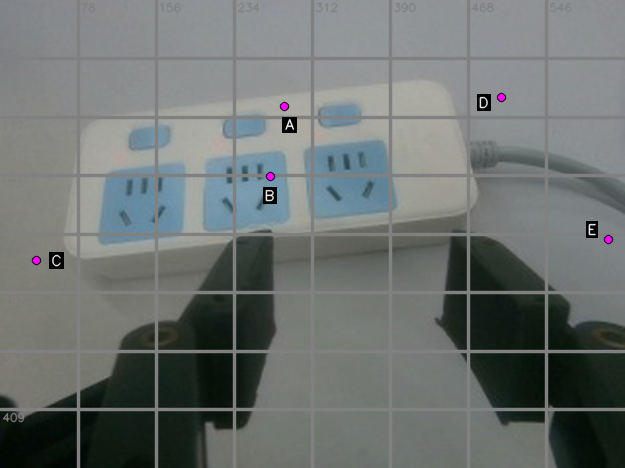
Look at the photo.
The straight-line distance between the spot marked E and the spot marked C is 26.3 cm.
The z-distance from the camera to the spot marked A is 19.0 cm.
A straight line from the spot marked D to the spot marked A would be 11.8 cm long.
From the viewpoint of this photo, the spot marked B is 17.5 cm away.
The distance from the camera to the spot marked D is 22.2 cm.
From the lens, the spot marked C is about 20.1 cm away.
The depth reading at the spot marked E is 18.6 cm.
